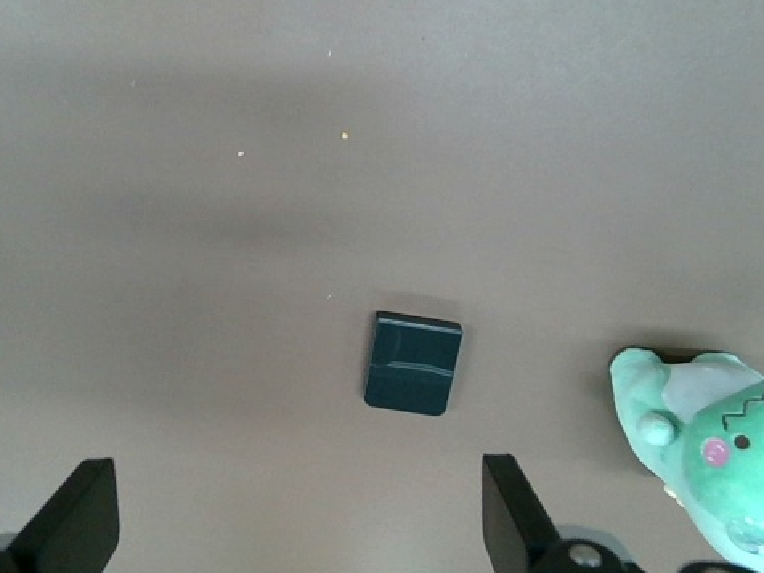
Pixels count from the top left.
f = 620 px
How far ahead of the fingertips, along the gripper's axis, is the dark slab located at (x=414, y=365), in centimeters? Roughly 35.0 centimeters.
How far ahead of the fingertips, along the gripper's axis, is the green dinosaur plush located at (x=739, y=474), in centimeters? Roughly 18.8 centimeters.
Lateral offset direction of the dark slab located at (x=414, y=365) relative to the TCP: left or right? Right, judging by the image.
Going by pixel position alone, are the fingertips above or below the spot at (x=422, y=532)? The fingertips appear above the spot at (x=422, y=532) in the photo.
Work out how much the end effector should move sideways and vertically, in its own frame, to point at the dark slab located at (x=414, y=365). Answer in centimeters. The alignment correction needed for the dark slab located at (x=414, y=365) in the gripper frame is 7.6 centimeters right and 8.5 centimeters down.
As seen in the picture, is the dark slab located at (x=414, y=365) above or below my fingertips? The dark slab located at (x=414, y=365) appears above the fingertips in the picture.
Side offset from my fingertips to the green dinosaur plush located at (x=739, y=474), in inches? 9.8 inches right to line up with the green dinosaur plush located at (x=739, y=474).
